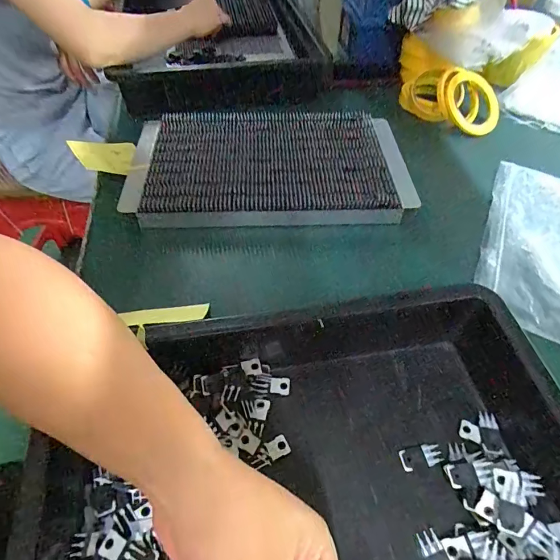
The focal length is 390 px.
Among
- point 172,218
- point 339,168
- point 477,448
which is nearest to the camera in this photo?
point 477,448

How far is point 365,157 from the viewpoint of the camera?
0.559m

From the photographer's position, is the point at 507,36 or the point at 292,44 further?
the point at 292,44

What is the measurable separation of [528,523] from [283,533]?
0.607 ft

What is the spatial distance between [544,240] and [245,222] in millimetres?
381

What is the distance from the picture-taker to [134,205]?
476 millimetres

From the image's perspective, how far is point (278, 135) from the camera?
59.7 centimetres

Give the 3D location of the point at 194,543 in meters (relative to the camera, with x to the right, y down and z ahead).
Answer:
(-0.044, 0.135, 0.198)

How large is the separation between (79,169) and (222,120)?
1.438ft

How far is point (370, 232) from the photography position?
19.99 inches

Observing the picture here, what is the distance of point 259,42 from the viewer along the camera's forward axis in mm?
870

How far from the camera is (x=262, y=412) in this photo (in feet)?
1.086

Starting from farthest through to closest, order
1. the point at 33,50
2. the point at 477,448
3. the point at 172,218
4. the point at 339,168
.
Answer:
the point at 33,50 → the point at 339,168 → the point at 172,218 → the point at 477,448

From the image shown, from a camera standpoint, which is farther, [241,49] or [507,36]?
[241,49]

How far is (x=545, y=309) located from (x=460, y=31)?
53.7 cm

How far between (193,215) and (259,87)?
40.9cm

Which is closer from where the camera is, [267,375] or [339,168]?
[267,375]

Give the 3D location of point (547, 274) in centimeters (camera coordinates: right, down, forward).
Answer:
(31.4, -0.7, 45.4)

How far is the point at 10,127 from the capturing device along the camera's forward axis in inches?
32.09

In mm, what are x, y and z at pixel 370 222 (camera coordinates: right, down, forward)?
(117, -74, 500)

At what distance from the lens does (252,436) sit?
1.043ft

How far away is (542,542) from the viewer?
262 mm
